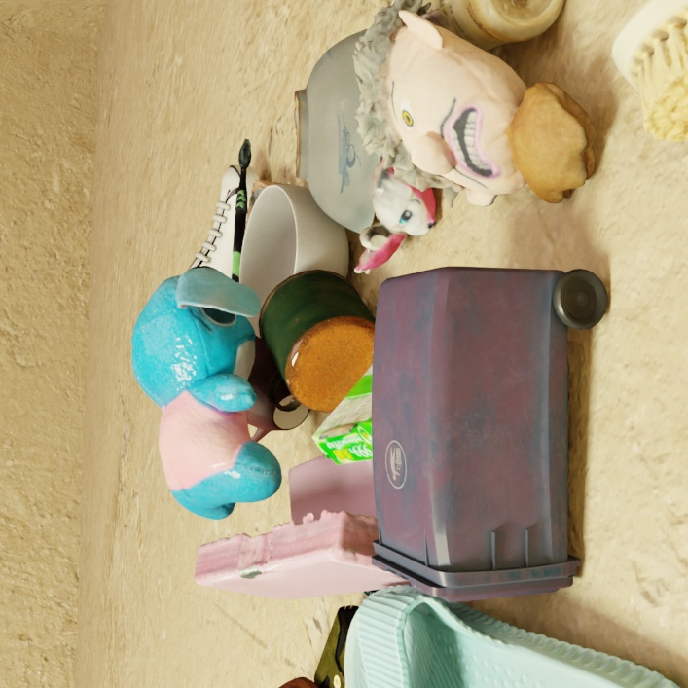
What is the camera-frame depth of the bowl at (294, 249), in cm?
76.7
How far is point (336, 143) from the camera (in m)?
0.652
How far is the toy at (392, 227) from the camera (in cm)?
61.5
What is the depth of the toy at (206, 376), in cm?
70.9
